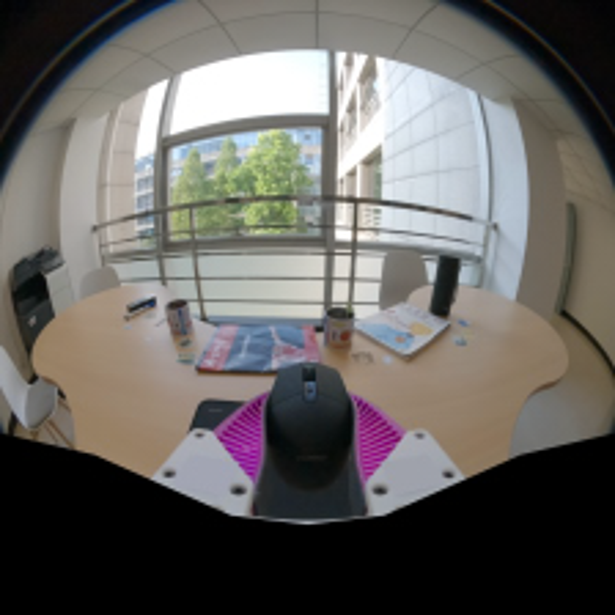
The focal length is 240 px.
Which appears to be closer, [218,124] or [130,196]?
[218,124]

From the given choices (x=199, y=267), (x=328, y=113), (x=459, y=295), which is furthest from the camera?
(x=199, y=267)

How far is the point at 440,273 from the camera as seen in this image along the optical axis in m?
0.696

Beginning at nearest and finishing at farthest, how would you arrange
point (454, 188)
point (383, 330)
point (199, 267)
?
point (383, 330) → point (199, 267) → point (454, 188)

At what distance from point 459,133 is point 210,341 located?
3081 mm

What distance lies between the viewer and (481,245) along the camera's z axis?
1763 millimetres

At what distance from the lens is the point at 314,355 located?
0.540m

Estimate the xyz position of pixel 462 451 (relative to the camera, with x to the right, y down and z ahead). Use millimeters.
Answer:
(257, 241, 276)

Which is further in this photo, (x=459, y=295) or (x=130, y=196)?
(x=130, y=196)

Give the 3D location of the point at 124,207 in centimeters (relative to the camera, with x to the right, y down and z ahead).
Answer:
(-194.0, -105.3, 180.0)

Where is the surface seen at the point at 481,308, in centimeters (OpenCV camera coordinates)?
(71.6, 0.9, 79.9)

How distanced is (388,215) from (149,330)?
6.002ft

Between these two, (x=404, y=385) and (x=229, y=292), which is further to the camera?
(x=229, y=292)

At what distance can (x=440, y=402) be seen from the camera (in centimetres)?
39.2

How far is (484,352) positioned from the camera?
52.8cm

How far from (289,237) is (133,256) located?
1.615 meters

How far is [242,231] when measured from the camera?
1.833 meters

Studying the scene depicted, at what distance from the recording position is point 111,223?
167.0cm

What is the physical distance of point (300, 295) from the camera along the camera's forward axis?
1966 millimetres

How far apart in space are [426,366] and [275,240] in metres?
1.599

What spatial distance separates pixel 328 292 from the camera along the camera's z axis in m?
1.935

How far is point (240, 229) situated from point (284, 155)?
27.49 inches

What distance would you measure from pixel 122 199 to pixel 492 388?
10.122 feet
